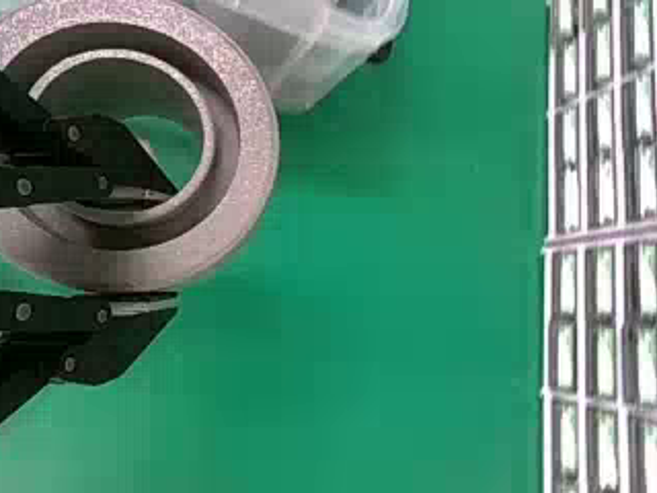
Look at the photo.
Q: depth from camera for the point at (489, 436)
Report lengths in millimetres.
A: 445
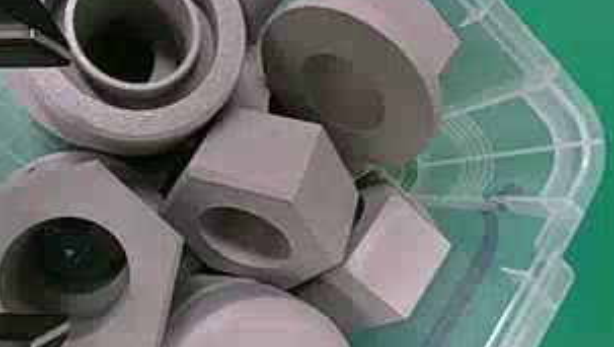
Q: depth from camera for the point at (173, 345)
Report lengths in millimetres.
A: 183
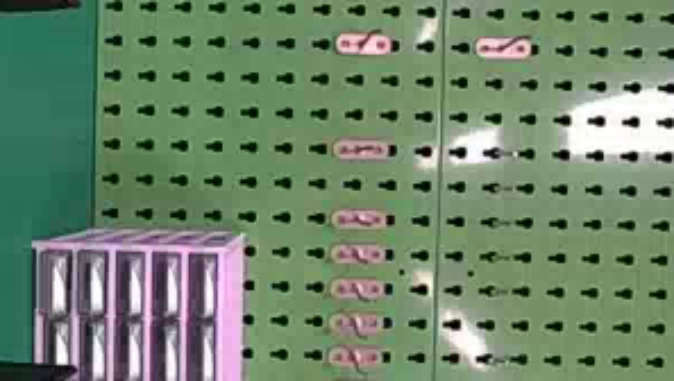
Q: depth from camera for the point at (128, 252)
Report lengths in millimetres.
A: 549
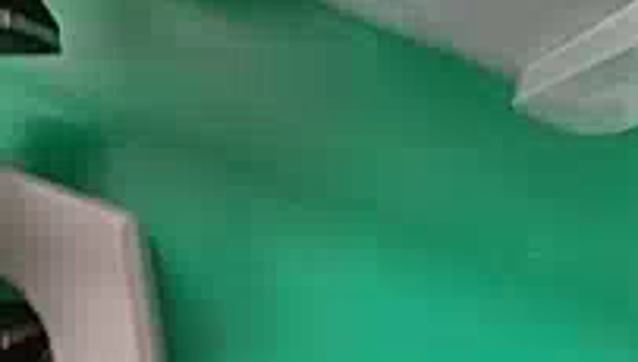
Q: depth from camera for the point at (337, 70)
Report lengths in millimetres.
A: 204
